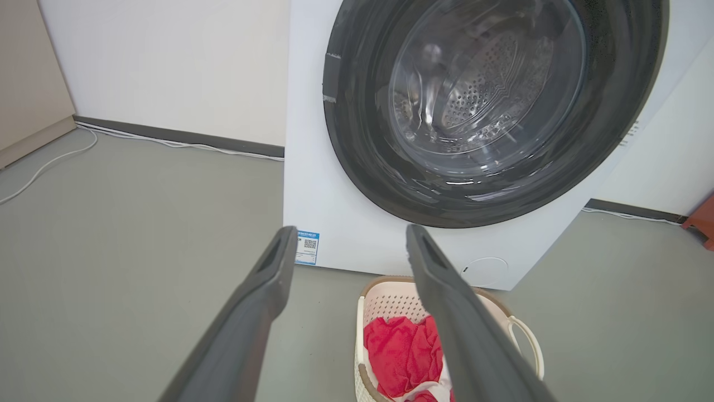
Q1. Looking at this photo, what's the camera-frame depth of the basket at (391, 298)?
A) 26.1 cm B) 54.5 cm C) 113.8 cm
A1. B

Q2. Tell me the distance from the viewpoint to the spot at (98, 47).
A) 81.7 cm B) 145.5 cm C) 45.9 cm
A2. A

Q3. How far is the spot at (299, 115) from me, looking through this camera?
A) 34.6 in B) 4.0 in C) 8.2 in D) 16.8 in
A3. D

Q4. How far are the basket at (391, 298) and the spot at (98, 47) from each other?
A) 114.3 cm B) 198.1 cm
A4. A

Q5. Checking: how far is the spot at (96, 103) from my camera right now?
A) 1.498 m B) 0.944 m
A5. B

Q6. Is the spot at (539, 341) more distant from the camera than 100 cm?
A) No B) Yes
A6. A

